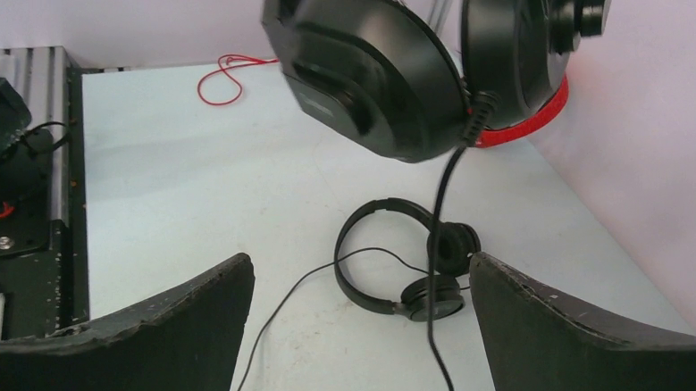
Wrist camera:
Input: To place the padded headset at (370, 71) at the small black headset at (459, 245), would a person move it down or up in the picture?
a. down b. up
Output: a.
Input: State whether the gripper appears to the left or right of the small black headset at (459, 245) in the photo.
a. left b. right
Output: a.
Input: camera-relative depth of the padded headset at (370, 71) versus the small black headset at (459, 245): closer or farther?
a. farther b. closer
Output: b.
